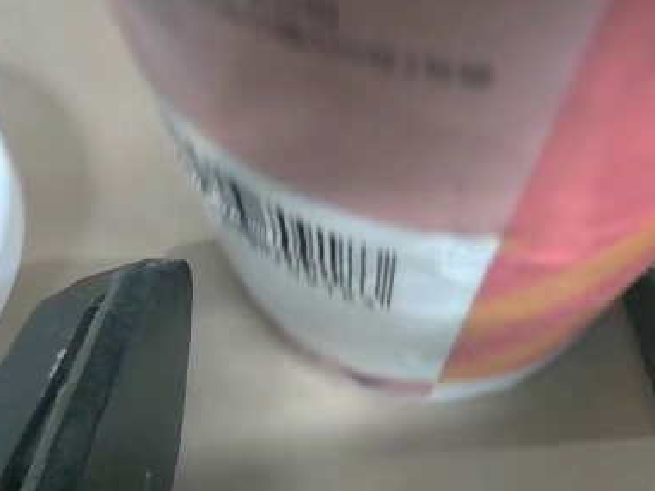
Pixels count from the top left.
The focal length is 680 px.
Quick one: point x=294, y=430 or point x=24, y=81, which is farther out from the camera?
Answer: Point x=24, y=81
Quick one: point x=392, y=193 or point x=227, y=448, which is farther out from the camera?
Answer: Point x=227, y=448
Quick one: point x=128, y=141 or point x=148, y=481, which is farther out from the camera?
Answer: Point x=128, y=141
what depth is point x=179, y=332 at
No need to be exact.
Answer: 9 centimetres
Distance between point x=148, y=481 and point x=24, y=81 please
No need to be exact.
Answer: 8 centimetres
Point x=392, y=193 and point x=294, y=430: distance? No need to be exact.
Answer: 5 centimetres
